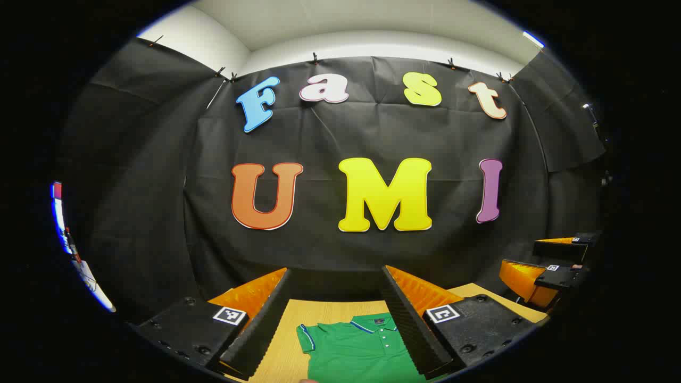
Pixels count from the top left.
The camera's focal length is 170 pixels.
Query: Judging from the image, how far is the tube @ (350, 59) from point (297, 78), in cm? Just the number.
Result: No tube visible.
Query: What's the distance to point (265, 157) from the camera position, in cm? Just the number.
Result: 48.4
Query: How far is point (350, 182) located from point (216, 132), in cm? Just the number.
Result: 54.6
